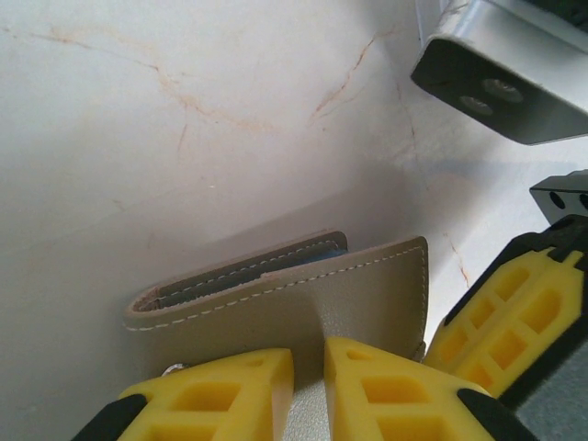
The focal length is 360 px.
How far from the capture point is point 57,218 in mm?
71

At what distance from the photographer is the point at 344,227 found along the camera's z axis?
116 millimetres

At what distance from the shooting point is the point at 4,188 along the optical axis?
0.215 feet

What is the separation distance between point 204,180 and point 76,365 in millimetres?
49

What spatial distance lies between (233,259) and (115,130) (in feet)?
0.133

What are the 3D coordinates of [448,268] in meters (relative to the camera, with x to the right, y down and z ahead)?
(0.067, 0.021, 0.155)

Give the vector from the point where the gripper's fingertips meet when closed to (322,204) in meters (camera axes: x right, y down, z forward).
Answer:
(0.007, -0.040, 0.016)

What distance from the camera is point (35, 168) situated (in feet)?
0.222

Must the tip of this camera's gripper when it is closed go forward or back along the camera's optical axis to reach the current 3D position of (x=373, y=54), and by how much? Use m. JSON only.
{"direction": "forward", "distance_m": 0.019}

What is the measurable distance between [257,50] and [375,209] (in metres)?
0.063

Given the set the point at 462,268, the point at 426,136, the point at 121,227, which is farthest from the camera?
the point at 462,268

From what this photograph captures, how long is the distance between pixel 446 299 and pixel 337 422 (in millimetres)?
105

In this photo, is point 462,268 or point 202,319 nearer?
point 202,319

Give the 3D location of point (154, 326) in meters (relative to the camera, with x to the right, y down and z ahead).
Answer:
(-0.028, 0.021, 0.072)

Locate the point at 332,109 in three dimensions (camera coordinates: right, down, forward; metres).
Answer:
(0.011, -0.032, 0.106)

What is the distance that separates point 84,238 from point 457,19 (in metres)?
0.087

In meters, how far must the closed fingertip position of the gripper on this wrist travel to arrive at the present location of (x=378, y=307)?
0.026

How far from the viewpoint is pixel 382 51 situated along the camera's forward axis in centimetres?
11.5

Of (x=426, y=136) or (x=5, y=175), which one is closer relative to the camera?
(x=5, y=175)

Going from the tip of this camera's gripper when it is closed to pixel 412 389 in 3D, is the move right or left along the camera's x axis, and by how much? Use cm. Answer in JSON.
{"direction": "right", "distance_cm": 2.1}

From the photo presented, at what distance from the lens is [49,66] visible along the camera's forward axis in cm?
6.7

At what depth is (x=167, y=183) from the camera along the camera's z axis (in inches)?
3.24

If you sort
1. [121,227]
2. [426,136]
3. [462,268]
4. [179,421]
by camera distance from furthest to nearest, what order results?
1. [462,268]
2. [426,136]
3. [121,227]
4. [179,421]

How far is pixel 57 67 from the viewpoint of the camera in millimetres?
67

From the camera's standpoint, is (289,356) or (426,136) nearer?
(289,356)

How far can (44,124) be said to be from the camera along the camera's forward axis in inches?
2.65
